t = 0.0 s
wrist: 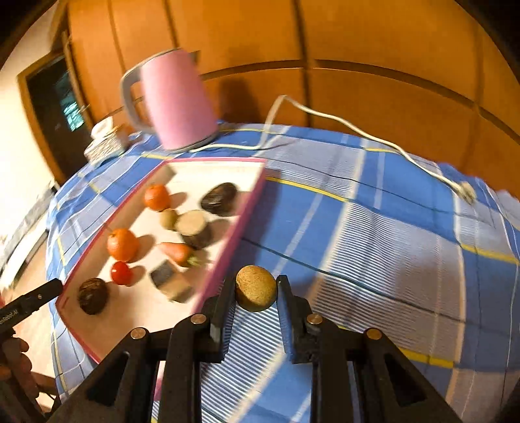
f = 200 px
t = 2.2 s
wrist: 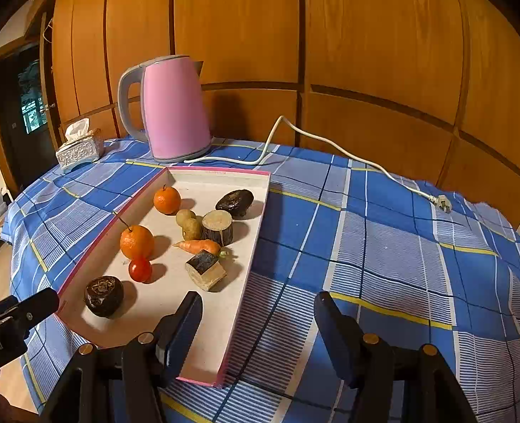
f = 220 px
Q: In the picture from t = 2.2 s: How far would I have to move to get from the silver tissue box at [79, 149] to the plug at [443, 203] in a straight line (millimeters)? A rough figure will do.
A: 1000 mm.
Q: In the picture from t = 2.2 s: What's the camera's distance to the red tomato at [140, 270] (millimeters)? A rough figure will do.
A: 188 mm.
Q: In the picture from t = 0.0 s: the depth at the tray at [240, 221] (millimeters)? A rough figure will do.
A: 203 mm.
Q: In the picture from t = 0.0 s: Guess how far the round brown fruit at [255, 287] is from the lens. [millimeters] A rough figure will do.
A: 109 mm.
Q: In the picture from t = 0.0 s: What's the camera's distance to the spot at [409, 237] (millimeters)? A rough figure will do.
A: 182 mm.
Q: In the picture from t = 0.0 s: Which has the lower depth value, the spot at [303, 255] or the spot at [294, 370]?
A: The spot at [294, 370].
